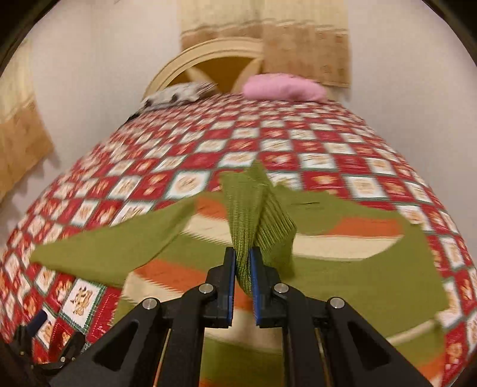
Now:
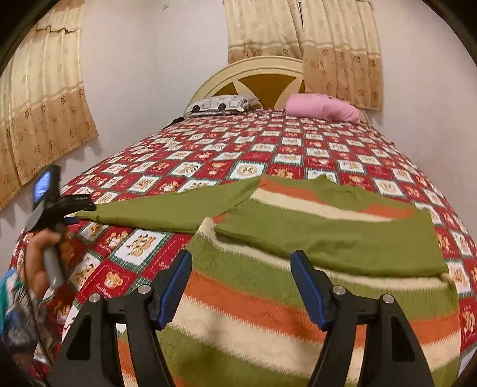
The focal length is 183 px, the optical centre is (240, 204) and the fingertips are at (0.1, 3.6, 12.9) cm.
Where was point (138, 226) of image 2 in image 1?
[77, 275]
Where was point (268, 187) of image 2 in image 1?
[207, 210]
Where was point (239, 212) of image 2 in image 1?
[170, 257]
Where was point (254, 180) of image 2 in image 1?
[191, 202]
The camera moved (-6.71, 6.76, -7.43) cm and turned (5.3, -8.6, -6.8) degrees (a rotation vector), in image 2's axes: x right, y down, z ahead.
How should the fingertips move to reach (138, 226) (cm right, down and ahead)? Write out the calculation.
Match in image 1: (77, 275)
Lens distortion: too large to triangulate
Depth ≈ 30.1 cm
Right of the camera ≈ -19.0 cm
Down from the camera ≈ 4.1 cm
Offset = (right, down, depth) − fingertips = (-19.0, 4.1, 30.1) − (0.1, 3.6, 12.9) = (-19.1, 0.5, 17.2) cm
Would closing now pinch that exact spot? no
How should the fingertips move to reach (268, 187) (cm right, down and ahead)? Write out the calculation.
Match in image 1: (207, 210)
Lens distortion: small
Without the rotation = (207, 210) rotated by (-5.3, 8.6, 6.8) degrees = (233, 225)
Shift in y = 225 − 187 = 38 px
Pixels from centre = 225 − 204 = 21 px
Depth = (focal length × move down − pixels from centre × move ahead) ÷ shift = (183 × 6.76 − 21 × (-7.43)) ÷ 38 = (1237.08 − (-156.03)) ÷ 38 = 1393.11 ÷ 38 = 36.7 cm
Right of the camera ≈ 5.6 cm
Down from the camera ≈ -3.6 cm
Offset = (right, down, depth) − fingertips = (5.6, -3.6, 36.7) − (0.1, 3.6, 12.9) = (5.5, -7.2, 23.8) cm
Would closing now pinch that exact spot? no
